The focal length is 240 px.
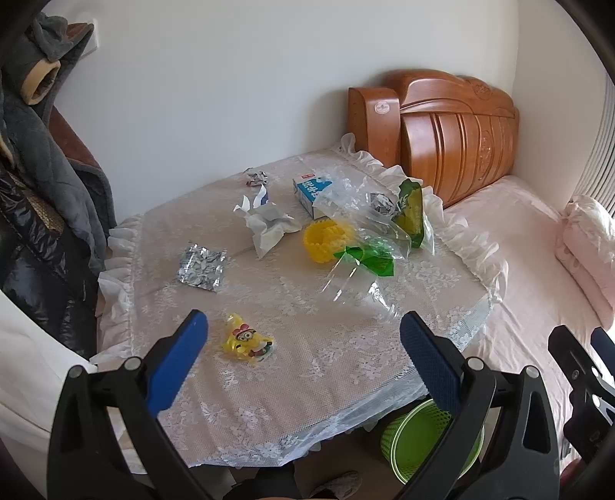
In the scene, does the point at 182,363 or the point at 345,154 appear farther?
the point at 345,154

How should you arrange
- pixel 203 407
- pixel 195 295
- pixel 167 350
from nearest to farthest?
1. pixel 167 350
2. pixel 203 407
3. pixel 195 295

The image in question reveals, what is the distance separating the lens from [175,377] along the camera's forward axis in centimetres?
7.3

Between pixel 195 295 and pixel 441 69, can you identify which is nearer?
pixel 195 295

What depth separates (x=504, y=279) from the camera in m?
0.321

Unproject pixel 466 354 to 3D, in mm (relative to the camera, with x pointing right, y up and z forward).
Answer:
(481, -307, 526)

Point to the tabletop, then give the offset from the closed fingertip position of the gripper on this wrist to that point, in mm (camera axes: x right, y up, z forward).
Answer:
(307,369), offset (6, -115, 142)

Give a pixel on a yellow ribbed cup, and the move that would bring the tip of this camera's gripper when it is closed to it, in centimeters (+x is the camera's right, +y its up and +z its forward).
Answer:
[325,240], offset (3.3, 5.0, 21.4)

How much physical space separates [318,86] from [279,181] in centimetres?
29.7

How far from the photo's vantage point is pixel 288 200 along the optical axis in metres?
0.500

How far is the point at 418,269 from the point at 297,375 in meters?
0.253

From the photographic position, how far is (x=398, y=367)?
0.261m

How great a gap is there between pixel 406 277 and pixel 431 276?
4.7 cm

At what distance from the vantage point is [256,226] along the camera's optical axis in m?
0.394

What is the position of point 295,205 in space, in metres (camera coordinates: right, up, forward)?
(-0.017, 0.093, 0.487)

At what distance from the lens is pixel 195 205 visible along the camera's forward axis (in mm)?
525

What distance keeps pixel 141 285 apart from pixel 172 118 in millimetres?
389

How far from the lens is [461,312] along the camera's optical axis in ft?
0.982

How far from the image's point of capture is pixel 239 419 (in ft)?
0.745
